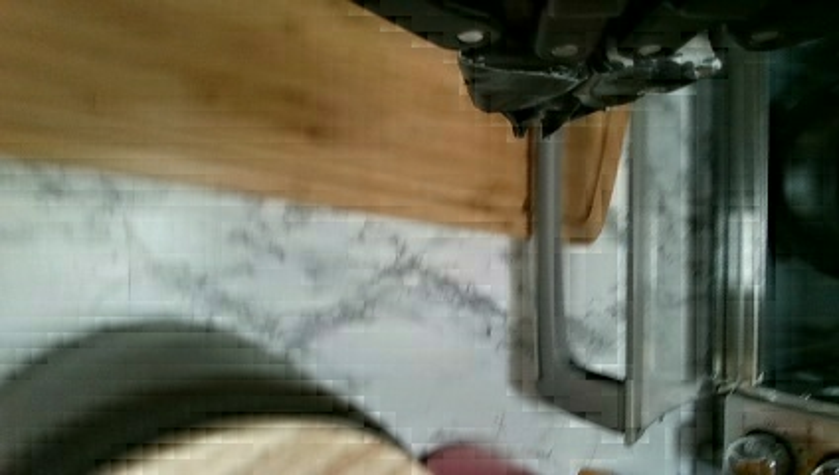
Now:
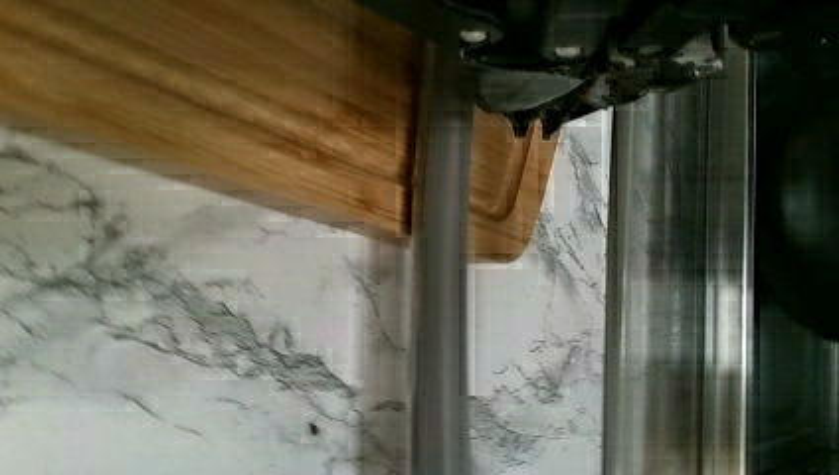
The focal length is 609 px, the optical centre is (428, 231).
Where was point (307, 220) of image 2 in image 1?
[480, 231]
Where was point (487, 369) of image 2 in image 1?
[580, 301]
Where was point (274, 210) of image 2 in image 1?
[464, 229]
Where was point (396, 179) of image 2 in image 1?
[523, 208]
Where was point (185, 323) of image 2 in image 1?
[432, 284]
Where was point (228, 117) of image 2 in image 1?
[448, 196]
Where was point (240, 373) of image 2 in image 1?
[455, 305]
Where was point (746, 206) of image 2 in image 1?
[761, 190]
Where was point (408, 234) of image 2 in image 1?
[530, 234]
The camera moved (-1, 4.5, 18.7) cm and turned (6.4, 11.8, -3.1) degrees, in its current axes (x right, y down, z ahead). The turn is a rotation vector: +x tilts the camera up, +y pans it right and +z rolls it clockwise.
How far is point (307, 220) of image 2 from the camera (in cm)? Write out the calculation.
Same point in image 1: (480, 231)
Lens distortion: small
Without the rotation = (480, 231) rotated by (-6.4, -11.8, 3.1) degrees = (352, 299)
Parallax in y = 299 - 220 = 79 px
Pixels from centre = 299 - 231 = 68 px
Depth = (focal length * move down - pixels from centre * move ahead) / parallax = (609 * 4.5 - 68 * 18.7) / 79 = (2740.5 - 1271.6) / 79 = 1468.9 / 79 = 18.6 cm
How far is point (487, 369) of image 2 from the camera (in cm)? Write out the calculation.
Same point in image 1: (580, 301)
Lens distortion: small
Without the rotation = (580, 301) rotated by (-6.4, -11.8, 3.1) degrees = (447, 373)
Parallax in x = 447 - 487 = -40 px
Pixels from centre = 447 - 428 = 19 px
Depth = (focal length * move right - pixels from centre * move ahead) / parallax = (609 * (-1) - 19 * 18.7) / (-40) = (-609 - 355.3) / (-40) = -964.3 / (-40) = 24.1 cm
